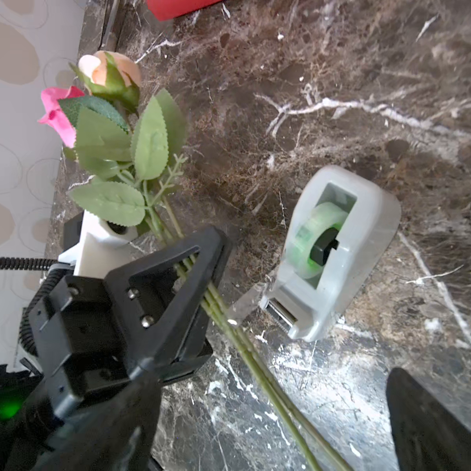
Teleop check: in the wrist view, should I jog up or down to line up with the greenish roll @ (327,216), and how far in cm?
2.4 cm up
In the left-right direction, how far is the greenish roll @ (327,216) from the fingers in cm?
3.2 cm to the right
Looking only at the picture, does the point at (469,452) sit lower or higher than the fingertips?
Lower
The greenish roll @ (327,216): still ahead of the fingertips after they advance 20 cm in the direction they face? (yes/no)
No
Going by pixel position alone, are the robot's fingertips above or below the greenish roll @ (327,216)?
Below
